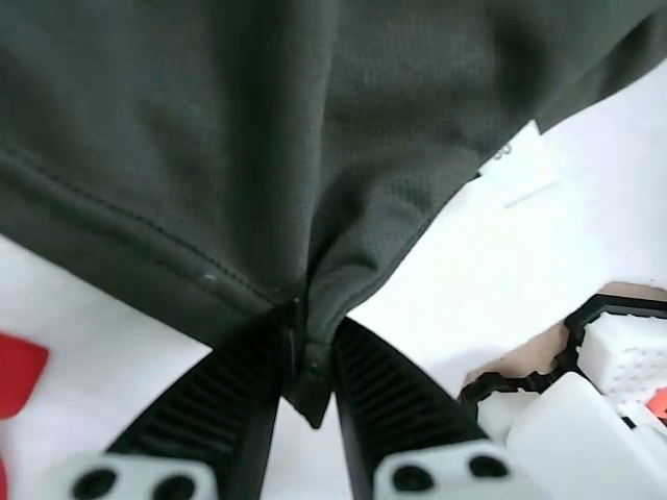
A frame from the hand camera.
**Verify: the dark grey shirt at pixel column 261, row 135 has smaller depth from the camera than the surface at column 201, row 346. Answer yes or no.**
Yes

